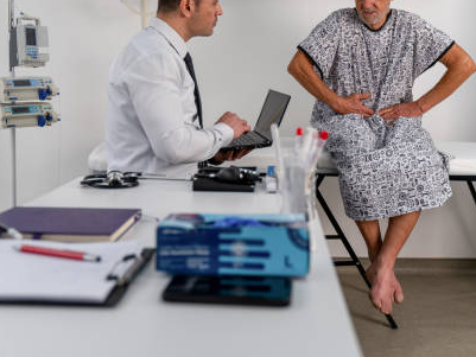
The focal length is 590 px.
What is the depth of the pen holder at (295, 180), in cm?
94.2
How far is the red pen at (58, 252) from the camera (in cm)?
83.9
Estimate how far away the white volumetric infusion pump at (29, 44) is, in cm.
268.6
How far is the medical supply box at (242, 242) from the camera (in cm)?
75.3
